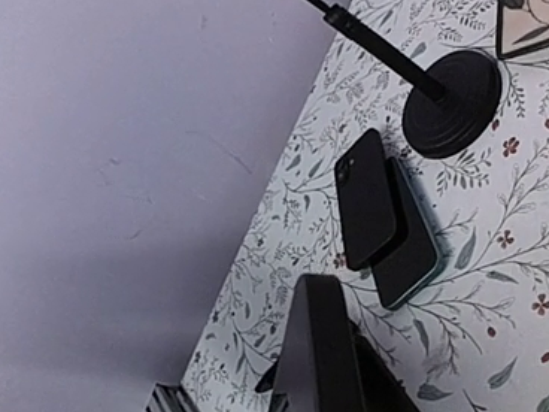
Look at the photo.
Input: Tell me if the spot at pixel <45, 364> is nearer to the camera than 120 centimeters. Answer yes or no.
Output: Yes
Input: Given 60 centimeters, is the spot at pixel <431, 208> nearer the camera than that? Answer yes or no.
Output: Yes
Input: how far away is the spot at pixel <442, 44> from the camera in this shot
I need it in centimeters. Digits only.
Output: 50.4
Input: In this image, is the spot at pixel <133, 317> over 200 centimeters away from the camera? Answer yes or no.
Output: No
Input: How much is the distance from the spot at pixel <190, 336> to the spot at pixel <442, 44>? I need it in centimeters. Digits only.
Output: 56.2
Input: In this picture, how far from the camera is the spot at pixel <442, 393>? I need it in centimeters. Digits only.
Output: 33.4
